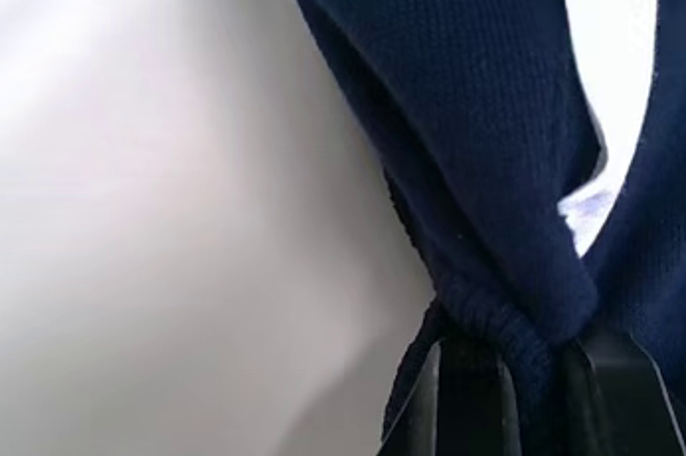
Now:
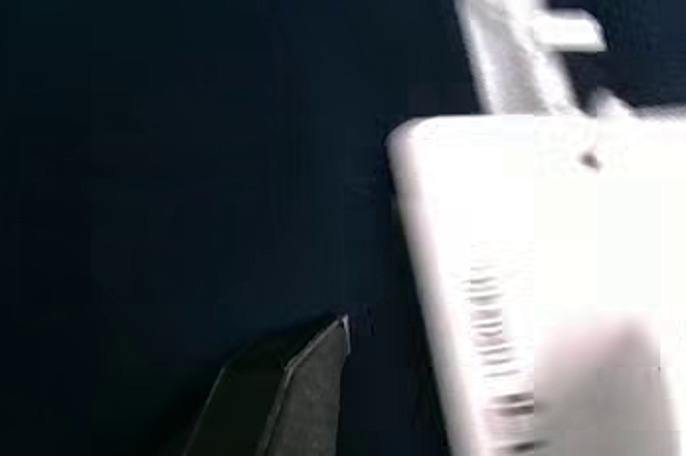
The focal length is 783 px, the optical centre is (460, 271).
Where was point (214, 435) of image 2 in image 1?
on the gripper
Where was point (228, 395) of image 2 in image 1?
on the gripper
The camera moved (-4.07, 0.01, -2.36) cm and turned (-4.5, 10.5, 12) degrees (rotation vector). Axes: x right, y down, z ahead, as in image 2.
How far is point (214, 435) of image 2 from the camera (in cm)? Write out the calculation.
Same point in image 1: it moves with the camera, so can't triangulate
Depth by eye ≈ 7.0 cm
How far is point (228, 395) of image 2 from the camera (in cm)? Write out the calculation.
Same point in image 1: it moves with the camera, so can't triangulate
Depth by eye ≈ 7.5 cm
